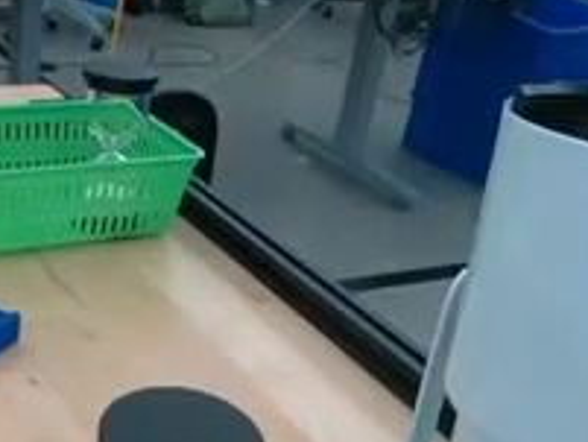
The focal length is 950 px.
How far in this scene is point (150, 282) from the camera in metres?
0.548

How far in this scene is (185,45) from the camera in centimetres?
409.4

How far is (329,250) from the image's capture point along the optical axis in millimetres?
2581

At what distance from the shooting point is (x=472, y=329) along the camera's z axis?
299 millimetres

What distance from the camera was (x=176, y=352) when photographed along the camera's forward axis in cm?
48.3

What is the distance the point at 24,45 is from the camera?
101.55 inches

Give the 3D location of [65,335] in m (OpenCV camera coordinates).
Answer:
(-0.118, 0.058, 0.476)

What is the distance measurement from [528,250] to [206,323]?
271 mm

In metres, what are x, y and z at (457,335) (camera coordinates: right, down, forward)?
(0.050, 0.037, 0.314)

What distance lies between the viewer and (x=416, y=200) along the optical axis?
300.8cm

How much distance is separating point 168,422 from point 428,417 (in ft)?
0.413

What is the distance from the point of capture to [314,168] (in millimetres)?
3123

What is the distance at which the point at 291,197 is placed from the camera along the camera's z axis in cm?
288.8

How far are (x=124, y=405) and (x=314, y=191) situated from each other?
105.61 inches

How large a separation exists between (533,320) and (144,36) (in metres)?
3.966

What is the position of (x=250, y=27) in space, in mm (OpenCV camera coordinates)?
(-225, -882, 4543)
